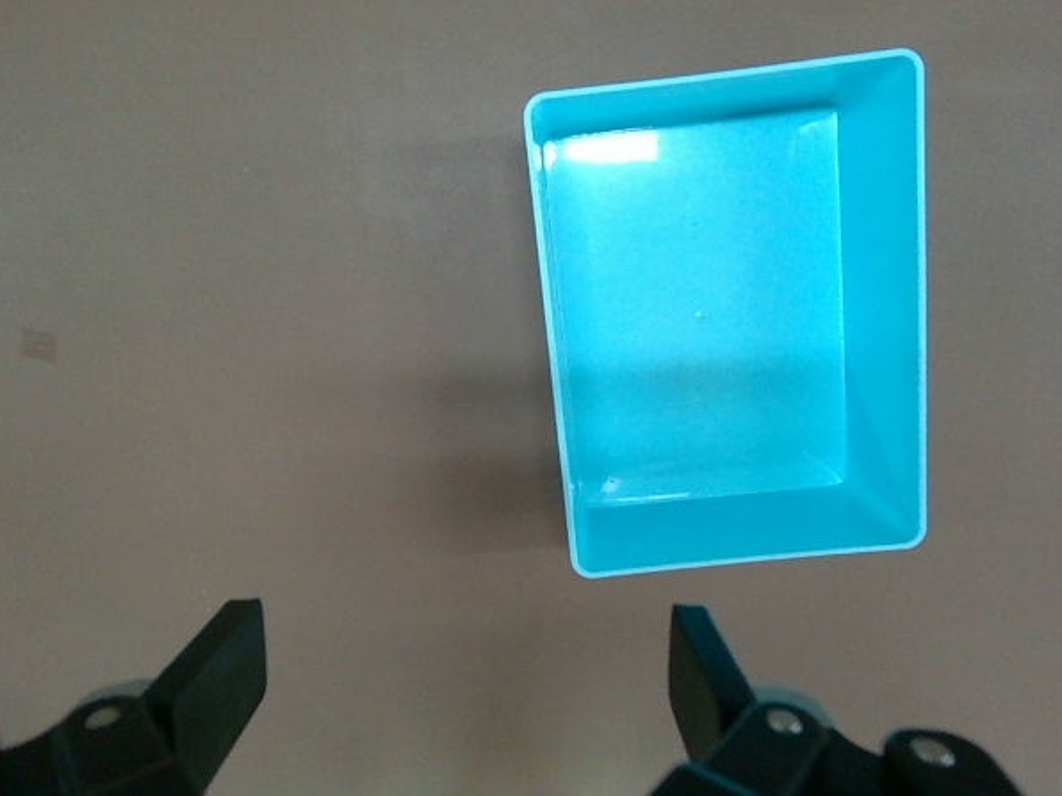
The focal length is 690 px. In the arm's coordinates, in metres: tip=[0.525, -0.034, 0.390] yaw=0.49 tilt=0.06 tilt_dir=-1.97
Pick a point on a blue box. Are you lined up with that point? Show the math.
Blue box: pixel (881, 298)
Spot straight below the gripper: (523, 371)
Gap right in the image ≈ 0.253 m
Gap up in the image ≈ 0.059 m
Image right, in the arm's axes = (cos(yaw), sin(yaw)) = (cos(0.49), sin(0.49)) = (0.882, 0.471)
Image up, in the arm's axes = (-sin(yaw), cos(yaw)) = (-0.471, 0.882)
Move = gap right × image right + gap up × image up = 0.253 × (0.882, 0.471) + 0.059 × (-0.471, 0.882) = (0.195, 0.171) m
New position = tip + move = (0.525, -0.034) + (0.195, 0.171) = (0.720, 0.137) m
Distance to move = √(0.195² + 0.171²) = 0.259 m
Lined up (within 0.02 m)? 0.259 ≥ 0.02, so no
